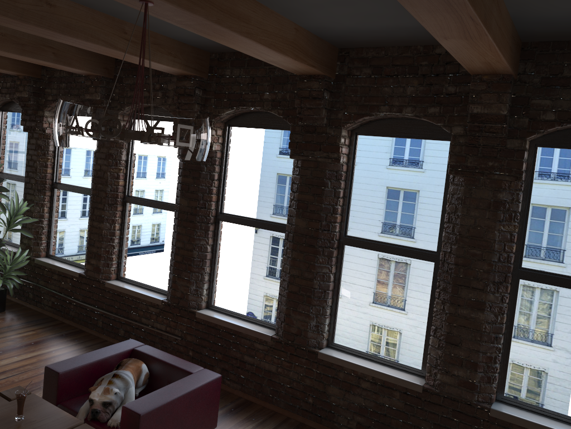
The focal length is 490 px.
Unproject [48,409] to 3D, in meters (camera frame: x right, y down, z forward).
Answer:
(-1.58, 1.45, 3.30)

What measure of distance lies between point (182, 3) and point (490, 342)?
321cm

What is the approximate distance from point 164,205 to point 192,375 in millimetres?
2294

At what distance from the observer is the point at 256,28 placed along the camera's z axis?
3294 millimetres

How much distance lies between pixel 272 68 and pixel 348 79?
799mm

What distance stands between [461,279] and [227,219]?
8.04ft

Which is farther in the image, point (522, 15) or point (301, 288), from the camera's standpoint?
point (301, 288)

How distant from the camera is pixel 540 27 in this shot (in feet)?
10.5

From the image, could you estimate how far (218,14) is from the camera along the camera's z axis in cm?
296

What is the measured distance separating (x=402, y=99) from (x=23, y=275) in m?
5.36

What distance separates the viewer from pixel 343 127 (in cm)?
431

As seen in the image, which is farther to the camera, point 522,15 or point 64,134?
point 522,15

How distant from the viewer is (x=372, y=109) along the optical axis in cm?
416

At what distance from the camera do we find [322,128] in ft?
14.3

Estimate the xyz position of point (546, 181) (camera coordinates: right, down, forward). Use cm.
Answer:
(195, -8, 369)

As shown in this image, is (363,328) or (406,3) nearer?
(406,3)

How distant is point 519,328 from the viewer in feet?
12.3

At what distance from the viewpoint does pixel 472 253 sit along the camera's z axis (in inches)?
149

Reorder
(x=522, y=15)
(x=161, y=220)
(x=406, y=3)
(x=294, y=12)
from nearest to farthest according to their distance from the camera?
(x=406, y=3) → (x=522, y=15) → (x=294, y=12) → (x=161, y=220)

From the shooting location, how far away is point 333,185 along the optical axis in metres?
4.44

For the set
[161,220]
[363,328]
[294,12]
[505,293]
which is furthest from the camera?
[161,220]

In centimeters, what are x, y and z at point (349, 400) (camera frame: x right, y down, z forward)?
(56, 182, 430)

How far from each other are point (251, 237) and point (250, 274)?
380 millimetres
